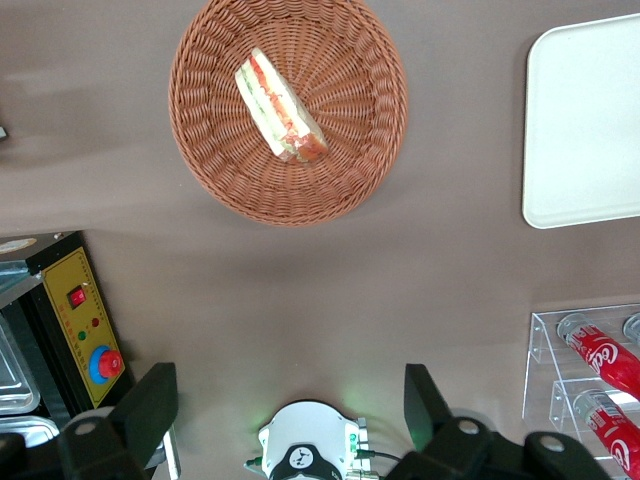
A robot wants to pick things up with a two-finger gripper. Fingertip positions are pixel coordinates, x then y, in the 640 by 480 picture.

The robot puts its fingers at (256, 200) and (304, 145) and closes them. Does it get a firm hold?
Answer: No

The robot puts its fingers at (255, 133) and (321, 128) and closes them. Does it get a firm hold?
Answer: Yes

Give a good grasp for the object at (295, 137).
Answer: [[267, 148], [307, 108]]

